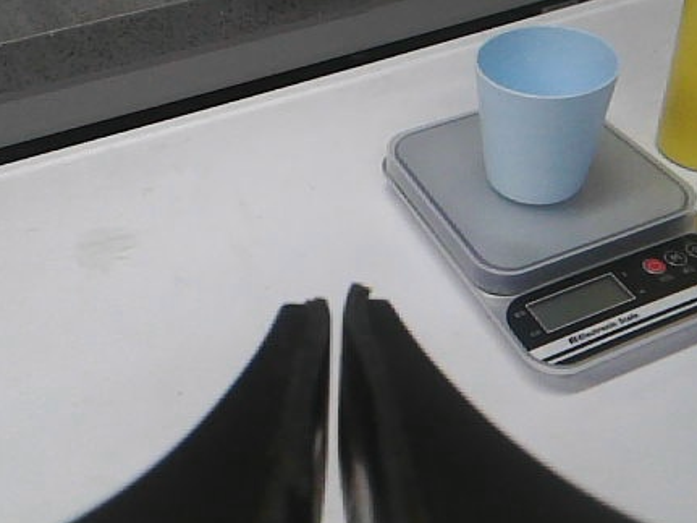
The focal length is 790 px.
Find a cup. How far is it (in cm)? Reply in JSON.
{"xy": [545, 117], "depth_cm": 40.9}
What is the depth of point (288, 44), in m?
0.640
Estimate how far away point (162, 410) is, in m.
0.414
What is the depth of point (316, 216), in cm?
52.4
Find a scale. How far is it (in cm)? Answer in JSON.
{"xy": [571, 240], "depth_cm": 43.7}
